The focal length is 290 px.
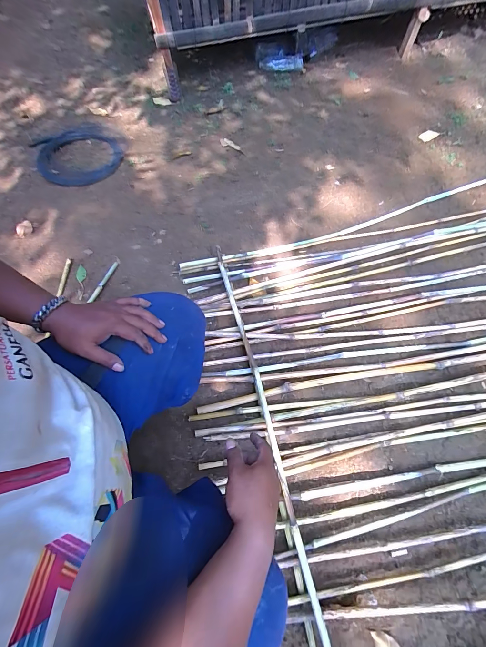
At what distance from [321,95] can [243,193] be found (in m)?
0.781

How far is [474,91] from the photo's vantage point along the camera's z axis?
4.522 feet

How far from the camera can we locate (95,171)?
4.260 ft

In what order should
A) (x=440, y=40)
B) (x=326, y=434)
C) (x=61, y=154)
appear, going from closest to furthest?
(x=326, y=434), (x=61, y=154), (x=440, y=40)

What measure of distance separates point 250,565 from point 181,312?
0.404m

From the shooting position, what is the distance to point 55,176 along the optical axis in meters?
1.298

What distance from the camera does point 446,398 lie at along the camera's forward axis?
79.7cm

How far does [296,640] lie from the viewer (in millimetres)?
594

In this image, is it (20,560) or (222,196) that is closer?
(20,560)

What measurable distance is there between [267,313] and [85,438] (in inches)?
27.00

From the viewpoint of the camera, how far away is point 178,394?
574 mm

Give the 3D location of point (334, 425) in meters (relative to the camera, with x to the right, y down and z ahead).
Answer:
(0.237, 0.263, 0.755)

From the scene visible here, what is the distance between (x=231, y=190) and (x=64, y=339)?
0.956 meters

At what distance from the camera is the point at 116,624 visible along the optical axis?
0.956ft

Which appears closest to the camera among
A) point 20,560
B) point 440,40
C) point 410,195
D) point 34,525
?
point 20,560

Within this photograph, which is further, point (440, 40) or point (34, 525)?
point (440, 40)

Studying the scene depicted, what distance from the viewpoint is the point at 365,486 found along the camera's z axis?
69.9 centimetres

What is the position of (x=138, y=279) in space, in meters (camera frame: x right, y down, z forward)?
(-0.364, -0.152, 1.014)

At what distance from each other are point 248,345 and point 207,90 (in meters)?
1.433

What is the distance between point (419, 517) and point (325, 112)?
160.4 centimetres

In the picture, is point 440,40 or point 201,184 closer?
point 201,184

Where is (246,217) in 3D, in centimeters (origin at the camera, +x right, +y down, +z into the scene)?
(1.4, -40.8, 111.8)

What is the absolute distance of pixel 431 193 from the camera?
1.114 m
